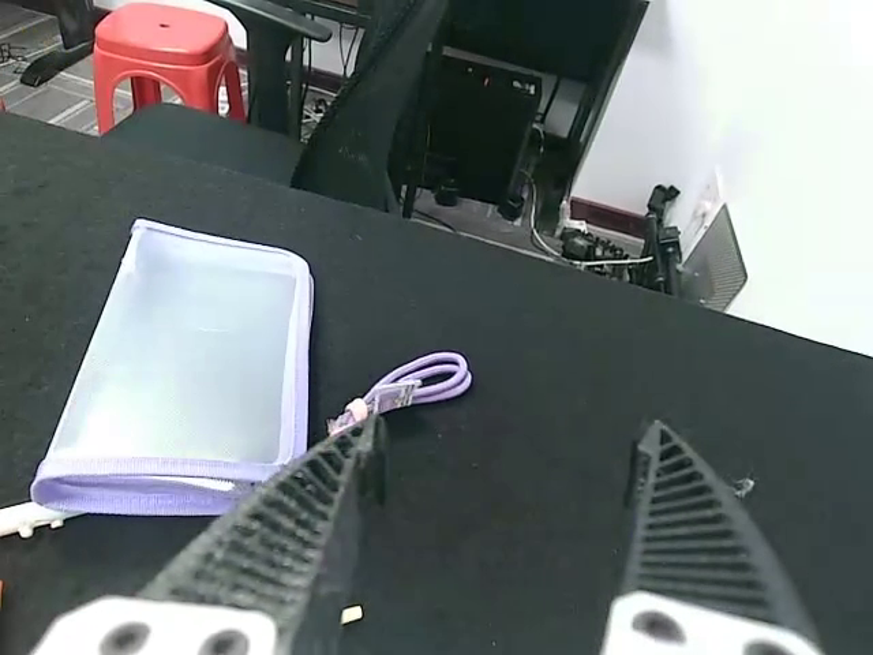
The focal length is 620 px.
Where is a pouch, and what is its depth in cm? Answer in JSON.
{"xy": [190, 370], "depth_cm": 37.8}
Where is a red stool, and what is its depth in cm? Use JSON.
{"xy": [171, 47], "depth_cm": 164.3}
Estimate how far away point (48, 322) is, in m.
0.39
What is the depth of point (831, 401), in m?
0.44
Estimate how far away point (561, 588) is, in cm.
32.3
